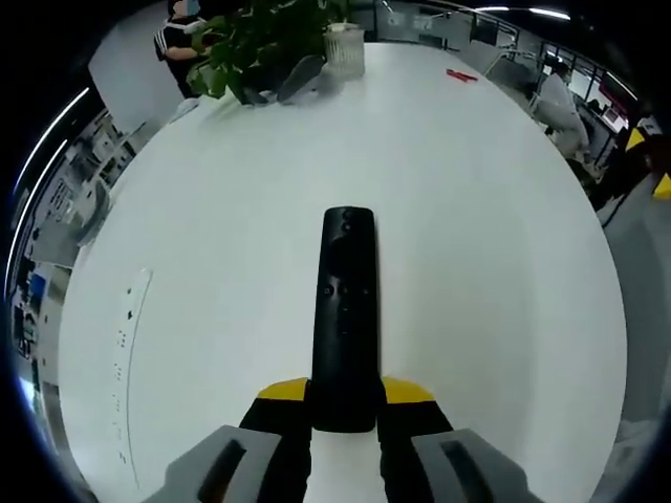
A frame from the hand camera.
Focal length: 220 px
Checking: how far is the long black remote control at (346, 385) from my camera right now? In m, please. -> I'd say 0.104 meters.
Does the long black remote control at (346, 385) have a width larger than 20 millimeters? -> yes
